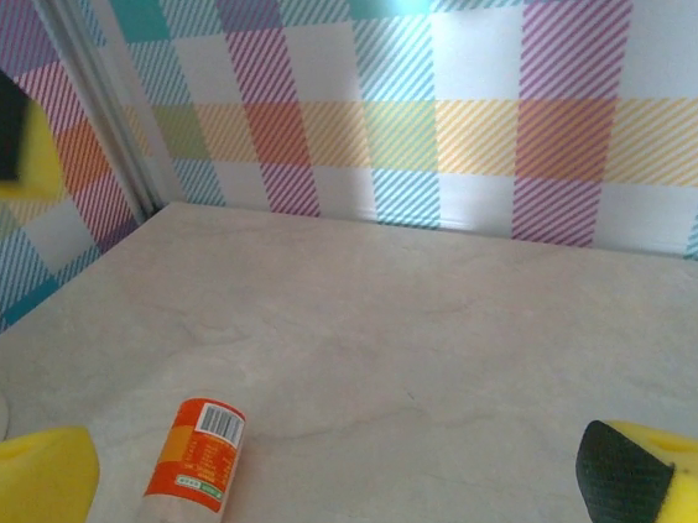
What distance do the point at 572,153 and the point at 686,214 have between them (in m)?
0.127

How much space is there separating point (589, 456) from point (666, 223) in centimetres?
51.5

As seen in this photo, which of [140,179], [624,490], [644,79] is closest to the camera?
[624,490]

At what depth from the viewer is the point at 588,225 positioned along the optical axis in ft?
1.802

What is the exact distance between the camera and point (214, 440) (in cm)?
35.3

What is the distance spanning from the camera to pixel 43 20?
0.651 metres

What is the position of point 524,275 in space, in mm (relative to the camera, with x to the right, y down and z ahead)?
(189, 15, 532)

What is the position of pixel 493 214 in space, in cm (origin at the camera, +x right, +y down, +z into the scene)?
(17.2, -5.6, 59.0)

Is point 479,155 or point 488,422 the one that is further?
point 479,155

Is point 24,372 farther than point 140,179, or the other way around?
point 140,179

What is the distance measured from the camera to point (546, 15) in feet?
1.473

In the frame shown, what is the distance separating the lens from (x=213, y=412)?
0.366 metres

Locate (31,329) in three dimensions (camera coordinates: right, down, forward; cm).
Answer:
(-39.6, 8.5, 58.5)

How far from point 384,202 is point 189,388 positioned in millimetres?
336

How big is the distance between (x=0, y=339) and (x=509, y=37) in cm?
67.0

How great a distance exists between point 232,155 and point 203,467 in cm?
48.6

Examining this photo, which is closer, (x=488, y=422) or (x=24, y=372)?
(x=488, y=422)

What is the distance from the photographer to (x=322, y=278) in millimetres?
582

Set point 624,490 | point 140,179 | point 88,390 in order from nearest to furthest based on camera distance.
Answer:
point 624,490 < point 88,390 < point 140,179

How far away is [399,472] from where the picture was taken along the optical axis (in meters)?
0.371

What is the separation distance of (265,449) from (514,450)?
0.199 metres

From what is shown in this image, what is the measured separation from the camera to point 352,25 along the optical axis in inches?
20.73

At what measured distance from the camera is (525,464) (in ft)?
1.192
